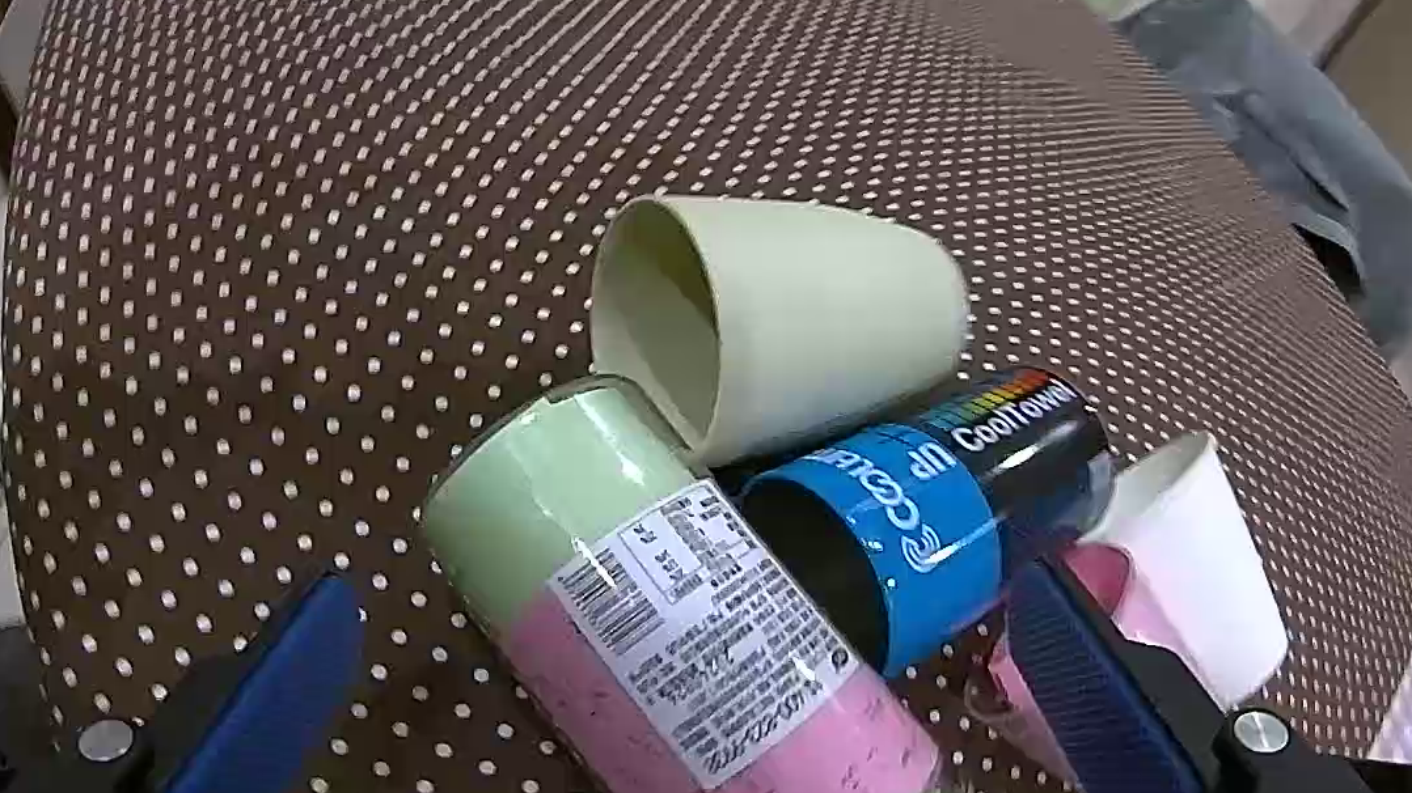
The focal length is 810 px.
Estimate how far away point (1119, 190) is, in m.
0.451
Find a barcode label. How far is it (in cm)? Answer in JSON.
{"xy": [704, 628], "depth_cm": 15.1}
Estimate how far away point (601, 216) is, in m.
0.299
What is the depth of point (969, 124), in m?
0.431
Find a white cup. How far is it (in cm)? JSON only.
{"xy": [769, 327], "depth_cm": 19.8}
